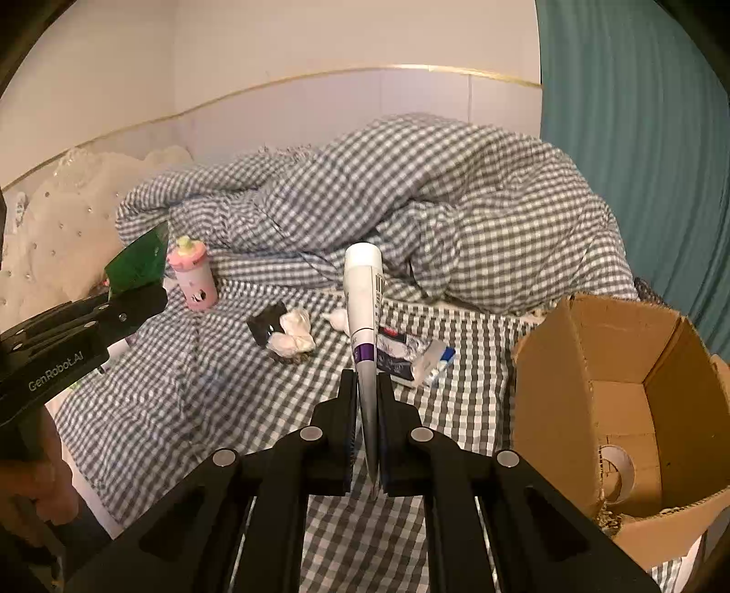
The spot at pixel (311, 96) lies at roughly 1.07 metres from the camera.
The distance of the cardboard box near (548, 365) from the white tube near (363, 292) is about 0.25 metres.
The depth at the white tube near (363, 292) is 0.12 metres.
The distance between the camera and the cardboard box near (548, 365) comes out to 0.25 metres.
